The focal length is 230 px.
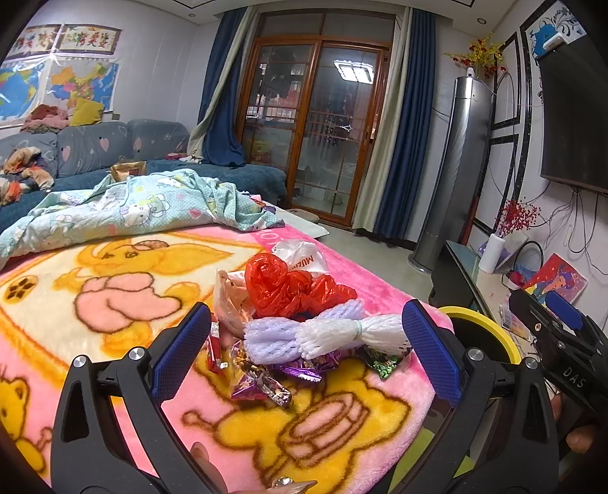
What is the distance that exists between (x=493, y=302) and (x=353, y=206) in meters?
1.929

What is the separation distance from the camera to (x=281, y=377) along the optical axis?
0.714 ft

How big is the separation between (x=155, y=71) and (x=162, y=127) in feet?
2.909

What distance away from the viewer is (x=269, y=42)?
214.3cm

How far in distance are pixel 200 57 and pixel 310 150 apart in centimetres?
221.9

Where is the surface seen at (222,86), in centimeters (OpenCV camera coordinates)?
(-92.0, -176.5, 211.6)

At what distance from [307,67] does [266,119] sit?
832mm

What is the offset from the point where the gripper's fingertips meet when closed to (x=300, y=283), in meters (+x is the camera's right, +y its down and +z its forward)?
(-0.004, 0.012, 0.134)

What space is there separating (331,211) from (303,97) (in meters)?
1.389

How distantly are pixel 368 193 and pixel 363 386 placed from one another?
2139 millimetres

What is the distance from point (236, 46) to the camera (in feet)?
6.434

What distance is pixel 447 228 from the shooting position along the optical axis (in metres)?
1.739

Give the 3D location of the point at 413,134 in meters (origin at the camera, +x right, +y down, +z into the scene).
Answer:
(1.002, -0.982, 1.817)

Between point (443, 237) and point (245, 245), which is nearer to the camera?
point (245, 245)

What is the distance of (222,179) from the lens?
176.4cm

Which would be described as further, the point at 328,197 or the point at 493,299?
the point at 328,197

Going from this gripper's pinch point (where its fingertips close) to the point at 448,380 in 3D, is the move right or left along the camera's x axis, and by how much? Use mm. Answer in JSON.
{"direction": "right", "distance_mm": 51}

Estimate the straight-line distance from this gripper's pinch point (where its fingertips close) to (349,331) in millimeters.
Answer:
116

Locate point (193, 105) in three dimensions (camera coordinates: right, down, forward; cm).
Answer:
(-154.2, -190.2, 259.4)

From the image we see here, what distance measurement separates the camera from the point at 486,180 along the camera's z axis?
5.049 feet

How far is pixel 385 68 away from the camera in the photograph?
75.42 inches

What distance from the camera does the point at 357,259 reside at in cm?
187.2

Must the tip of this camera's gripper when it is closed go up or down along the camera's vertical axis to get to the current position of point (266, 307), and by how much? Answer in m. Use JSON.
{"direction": "down", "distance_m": 0.033}

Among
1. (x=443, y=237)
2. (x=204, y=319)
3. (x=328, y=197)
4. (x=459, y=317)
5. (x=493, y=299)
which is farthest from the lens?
(x=328, y=197)

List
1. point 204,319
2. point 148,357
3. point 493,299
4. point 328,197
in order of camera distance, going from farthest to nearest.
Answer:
point 328,197 → point 493,299 → point 204,319 → point 148,357

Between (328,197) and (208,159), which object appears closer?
(208,159)

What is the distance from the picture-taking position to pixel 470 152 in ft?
4.847
